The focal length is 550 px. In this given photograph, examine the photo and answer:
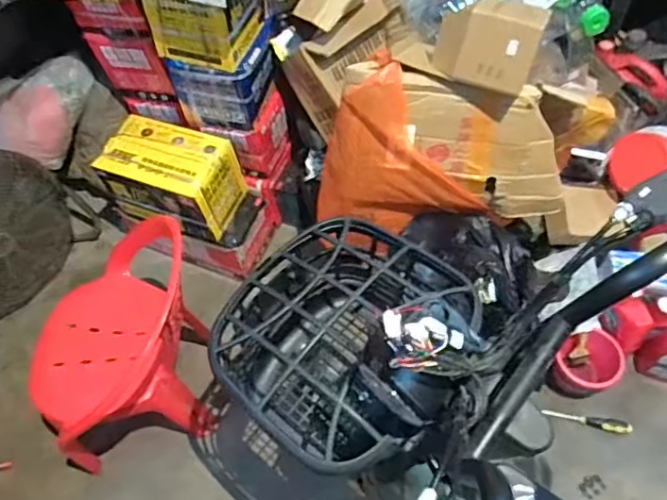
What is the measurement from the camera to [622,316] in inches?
50.95

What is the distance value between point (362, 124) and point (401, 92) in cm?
9.8

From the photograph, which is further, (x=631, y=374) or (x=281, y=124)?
(x=281, y=124)

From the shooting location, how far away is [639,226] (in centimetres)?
46.4

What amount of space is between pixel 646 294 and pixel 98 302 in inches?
52.67

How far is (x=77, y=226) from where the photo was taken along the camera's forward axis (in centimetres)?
177.4

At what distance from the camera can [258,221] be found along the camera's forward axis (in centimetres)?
158.6

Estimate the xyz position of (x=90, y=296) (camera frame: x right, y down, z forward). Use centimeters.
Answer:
(-58.5, 11.3, 132.3)

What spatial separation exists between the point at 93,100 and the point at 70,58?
0.417 ft

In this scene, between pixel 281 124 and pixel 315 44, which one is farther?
pixel 281 124

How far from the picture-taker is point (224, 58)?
49.53 inches

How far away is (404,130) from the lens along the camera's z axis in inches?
42.74

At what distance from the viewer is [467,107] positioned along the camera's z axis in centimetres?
105.1

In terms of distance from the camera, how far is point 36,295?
1.676 metres

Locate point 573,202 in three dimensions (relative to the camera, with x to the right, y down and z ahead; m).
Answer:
(0.588, -0.117, 1.345)

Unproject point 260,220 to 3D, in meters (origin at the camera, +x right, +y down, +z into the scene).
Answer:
(-0.212, -0.086, 1.590)

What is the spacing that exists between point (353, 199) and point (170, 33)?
0.562m

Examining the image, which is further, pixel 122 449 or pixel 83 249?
pixel 83 249

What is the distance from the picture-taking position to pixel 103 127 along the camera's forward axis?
1.682m

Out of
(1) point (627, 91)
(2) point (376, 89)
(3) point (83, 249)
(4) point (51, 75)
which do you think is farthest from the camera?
(3) point (83, 249)

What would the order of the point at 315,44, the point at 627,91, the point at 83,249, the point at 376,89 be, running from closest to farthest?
the point at 376,89 < the point at 315,44 < the point at 627,91 < the point at 83,249

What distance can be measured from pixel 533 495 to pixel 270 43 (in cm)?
114.7

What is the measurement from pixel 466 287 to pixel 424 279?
93 mm
